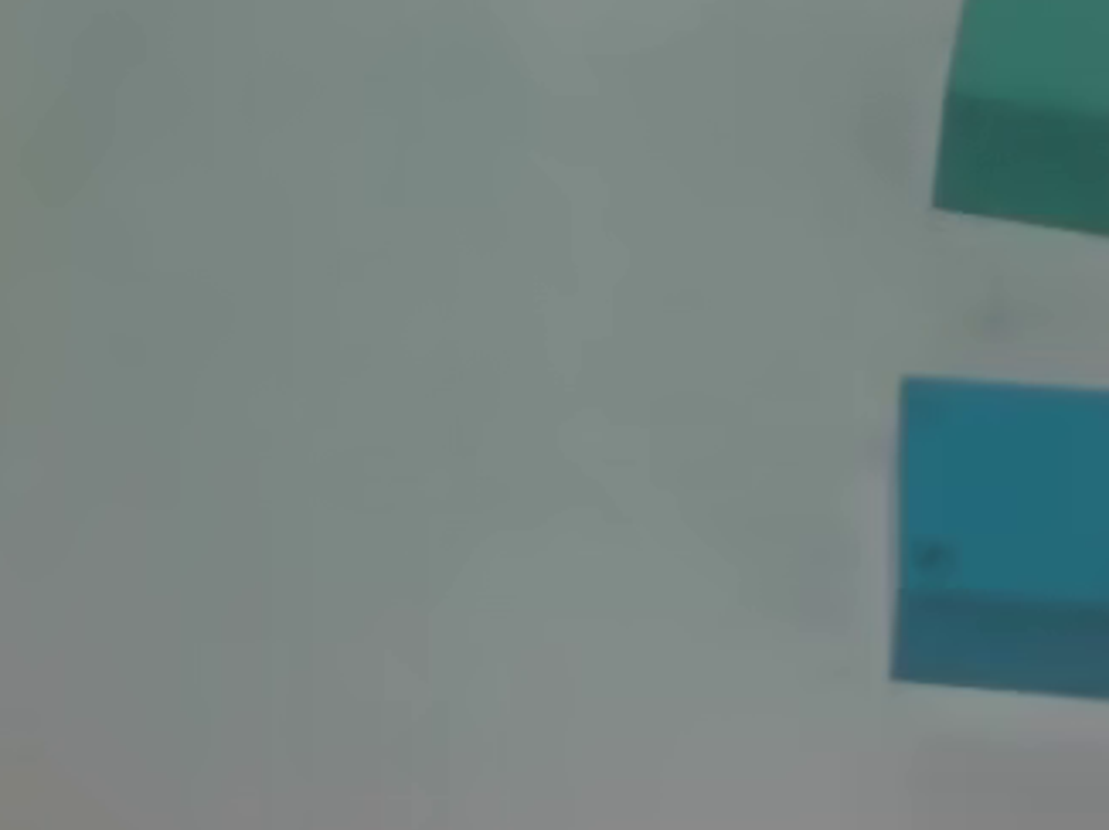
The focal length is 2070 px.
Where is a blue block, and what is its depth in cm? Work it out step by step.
Position in the image: (1025, 552)
Endpoints: (1021, 687), (1031, 388)
Apparent size = √((1031 - 1021)² + (687 - 388)²) = 299 px
Physical size ≈ 5.0 cm
Depth = focal length × physical size / apparent size = 2070 × 5.0 / 299 = 34.6 cm
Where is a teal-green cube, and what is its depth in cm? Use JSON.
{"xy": [1063, 49], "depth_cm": 38.7}
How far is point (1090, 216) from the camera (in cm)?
40.3
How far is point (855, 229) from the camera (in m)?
0.42
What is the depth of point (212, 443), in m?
0.40
